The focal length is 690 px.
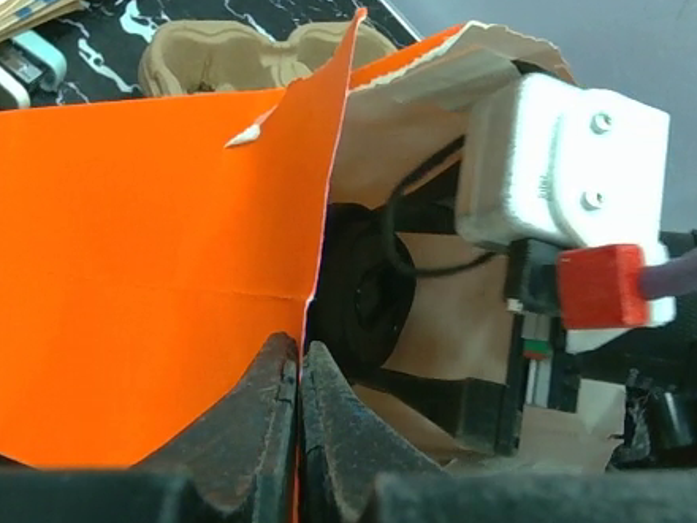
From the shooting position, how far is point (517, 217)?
16.8 centimetres

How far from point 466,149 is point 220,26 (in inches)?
13.46

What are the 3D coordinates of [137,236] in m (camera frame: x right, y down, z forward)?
(-0.058, -0.007, 0.184)

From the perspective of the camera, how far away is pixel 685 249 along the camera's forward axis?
9.09 inches

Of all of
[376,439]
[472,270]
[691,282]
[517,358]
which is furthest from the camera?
[472,270]

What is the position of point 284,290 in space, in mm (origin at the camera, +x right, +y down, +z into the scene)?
(-14, 6, 148)

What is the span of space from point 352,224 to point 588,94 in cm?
16.1

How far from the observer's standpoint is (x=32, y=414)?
20.3cm

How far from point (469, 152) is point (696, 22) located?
514 mm

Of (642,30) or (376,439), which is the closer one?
(376,439)

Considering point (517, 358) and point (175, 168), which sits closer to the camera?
point (175, 168)

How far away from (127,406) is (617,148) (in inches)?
5.54

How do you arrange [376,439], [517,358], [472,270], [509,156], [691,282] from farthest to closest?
[472,270]
[517,358]
[509,156]
[691,282]
[376,439]

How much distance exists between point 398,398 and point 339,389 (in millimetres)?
171

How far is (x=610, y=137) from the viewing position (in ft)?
0.569

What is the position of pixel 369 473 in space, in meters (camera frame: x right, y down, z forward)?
(0.002, 0.024, 0.077)

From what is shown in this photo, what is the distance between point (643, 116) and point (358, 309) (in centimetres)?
17.0

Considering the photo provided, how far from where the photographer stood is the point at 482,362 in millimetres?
311

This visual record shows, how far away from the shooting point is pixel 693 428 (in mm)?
461

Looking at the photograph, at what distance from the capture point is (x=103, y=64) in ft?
1.615

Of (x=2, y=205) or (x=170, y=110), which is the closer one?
(x=170, y=110)

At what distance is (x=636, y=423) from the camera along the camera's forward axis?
0.486m

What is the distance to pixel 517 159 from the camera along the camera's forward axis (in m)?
0.169
